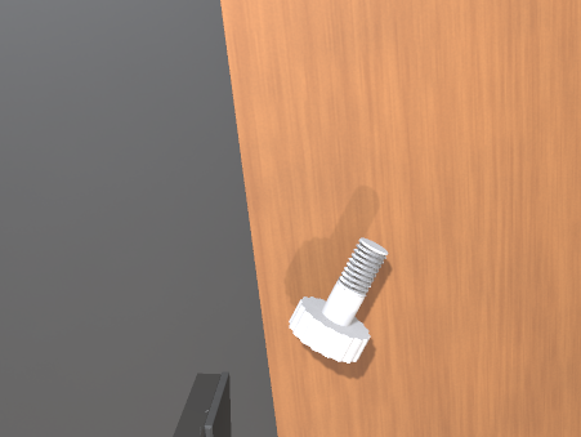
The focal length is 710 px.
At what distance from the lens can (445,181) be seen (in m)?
0.225

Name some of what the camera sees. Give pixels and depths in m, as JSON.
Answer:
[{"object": "bolt", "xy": [338, 313], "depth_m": 0.213}]

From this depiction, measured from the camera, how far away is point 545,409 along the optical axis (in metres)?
0.266

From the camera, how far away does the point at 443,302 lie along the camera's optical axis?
0.240 metres

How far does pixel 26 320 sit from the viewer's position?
21.1 centimetres

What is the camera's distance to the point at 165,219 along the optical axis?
0.688 ft

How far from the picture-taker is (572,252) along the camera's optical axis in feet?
0.804

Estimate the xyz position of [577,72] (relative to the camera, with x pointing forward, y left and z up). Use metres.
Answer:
(0.222, -0.093, 0.047)

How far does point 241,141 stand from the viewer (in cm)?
20.6

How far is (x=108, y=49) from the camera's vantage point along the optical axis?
0.626 feet
